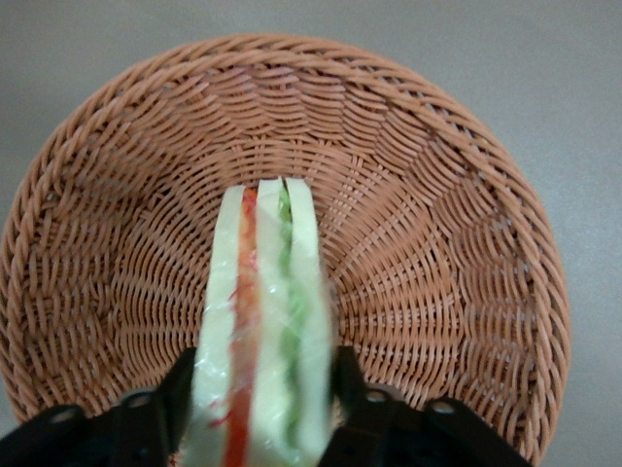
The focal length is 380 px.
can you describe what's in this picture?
a black gripper holds a wrapped sandwich with red and green filling over a round brown wicker basket on a grey surface.

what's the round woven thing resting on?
a plain grey surface

The sandwich at pixel (262, 310) or the spot at pixel (602, 180), farther from camera?
the spot at pixel (602, 180)

Depth check: is the spot at pixel (256, 307) in front of the reddish-brown wicker basket at pixel (436, 243) from the camera's point of view? (yes/no)
yes

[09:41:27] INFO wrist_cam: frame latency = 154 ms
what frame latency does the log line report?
154 ms

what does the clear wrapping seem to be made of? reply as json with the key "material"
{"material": "plastic"}

